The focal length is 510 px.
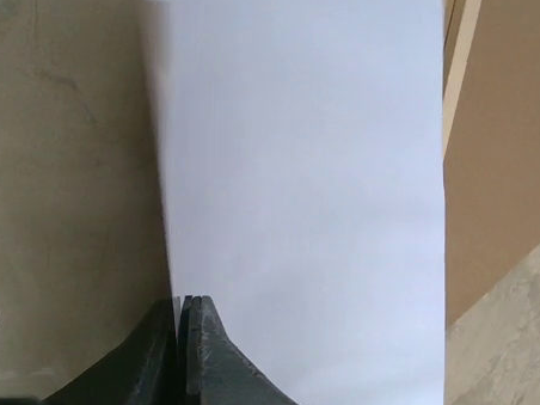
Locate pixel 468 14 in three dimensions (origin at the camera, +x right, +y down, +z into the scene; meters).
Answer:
(0.119, -0.114, 0.330)

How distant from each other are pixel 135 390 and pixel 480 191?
39.6cm

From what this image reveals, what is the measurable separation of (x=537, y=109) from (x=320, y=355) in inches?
11.45

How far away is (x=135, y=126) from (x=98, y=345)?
0.113 meters

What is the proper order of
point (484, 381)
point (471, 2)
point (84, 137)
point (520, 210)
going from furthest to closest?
point (484, 381), point (520, 210), point (471, 2), point (84, 137)

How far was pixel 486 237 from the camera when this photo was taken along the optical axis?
0.449m

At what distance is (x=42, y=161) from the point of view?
0.216m

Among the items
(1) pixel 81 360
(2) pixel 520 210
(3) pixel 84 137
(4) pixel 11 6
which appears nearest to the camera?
(4) pixel 11 6

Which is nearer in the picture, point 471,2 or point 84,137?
point 84,137

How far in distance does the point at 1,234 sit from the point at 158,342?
147mm

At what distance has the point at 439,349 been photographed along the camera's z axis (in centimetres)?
36.1

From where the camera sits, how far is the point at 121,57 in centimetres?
22.8

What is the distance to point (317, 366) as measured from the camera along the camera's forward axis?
30.0 cm

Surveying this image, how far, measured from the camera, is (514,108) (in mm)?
428

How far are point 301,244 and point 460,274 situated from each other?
21.5cm

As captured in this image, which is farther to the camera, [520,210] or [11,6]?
[520,210]

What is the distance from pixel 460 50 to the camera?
334 mm

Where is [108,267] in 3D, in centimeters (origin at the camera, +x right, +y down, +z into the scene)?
(-8.0, 3.2, 24.6)

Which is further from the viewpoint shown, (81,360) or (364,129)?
(364,129)

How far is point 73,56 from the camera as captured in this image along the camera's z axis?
0.215 meters

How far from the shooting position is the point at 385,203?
310 millimetres

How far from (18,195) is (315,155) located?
147mm

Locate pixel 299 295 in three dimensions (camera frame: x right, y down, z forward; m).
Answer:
(0.015, 0.051, 0.281)
